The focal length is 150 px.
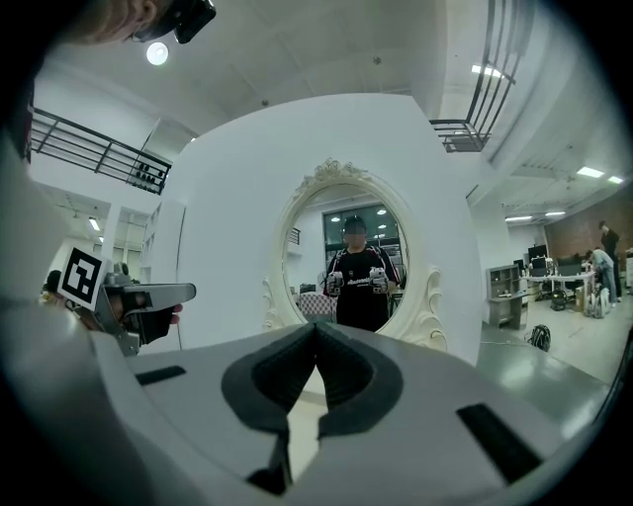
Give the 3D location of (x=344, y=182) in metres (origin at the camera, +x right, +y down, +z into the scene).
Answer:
(0.101, -0.253, 0.514)

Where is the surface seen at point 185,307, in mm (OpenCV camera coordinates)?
(-1027, 444, 899)

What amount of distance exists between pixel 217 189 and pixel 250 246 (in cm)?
65.4

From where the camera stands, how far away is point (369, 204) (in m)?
0.494

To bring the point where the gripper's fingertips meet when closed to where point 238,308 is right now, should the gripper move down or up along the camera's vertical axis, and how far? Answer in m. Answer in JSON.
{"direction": "down", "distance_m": 0.220}

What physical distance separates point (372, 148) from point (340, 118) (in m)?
0.276

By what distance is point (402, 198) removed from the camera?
0.417 meters

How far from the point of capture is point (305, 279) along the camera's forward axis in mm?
580

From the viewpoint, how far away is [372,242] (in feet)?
1.604

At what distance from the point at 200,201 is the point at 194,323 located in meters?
0.967

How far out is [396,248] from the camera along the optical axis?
44.4cm

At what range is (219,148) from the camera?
1.091 m

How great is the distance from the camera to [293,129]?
0.665m

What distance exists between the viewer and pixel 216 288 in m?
0.729

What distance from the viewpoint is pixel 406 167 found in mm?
442

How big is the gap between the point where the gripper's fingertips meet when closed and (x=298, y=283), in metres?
0.489

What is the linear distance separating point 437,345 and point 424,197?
45.9 cm

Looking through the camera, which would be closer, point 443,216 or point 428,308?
point 428,308

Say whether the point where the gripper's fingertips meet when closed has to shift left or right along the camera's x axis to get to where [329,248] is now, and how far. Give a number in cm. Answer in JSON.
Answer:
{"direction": "right", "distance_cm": 5.5}

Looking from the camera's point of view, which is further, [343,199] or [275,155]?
[275,155]

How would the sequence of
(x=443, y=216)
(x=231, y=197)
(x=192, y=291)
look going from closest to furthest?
(x=192, y=291) → (x=443, y=216) → (x=231, y=197)

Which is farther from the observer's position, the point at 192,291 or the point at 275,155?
the point at 275,155

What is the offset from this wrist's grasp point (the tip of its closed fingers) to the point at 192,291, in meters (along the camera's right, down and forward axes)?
(-0.171, 0.004, 0.067)

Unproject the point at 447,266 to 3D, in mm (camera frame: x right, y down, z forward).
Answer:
(397, 46, 367)

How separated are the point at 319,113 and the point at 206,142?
165.6 cm

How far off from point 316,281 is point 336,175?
40.1 centimetres

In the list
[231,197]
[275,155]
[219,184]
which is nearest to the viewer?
[275,155]
